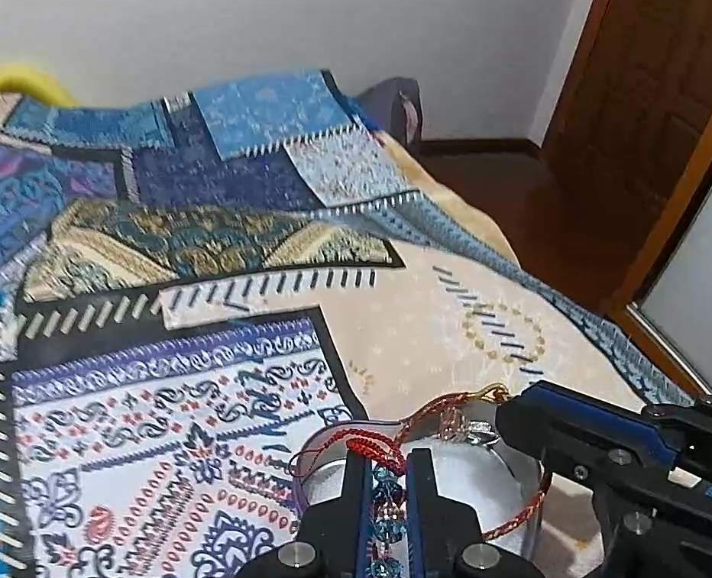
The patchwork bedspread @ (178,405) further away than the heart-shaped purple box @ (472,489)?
Yes

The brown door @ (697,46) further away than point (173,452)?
Yes

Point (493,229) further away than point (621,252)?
No

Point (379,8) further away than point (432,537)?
Yes

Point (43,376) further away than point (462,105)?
No

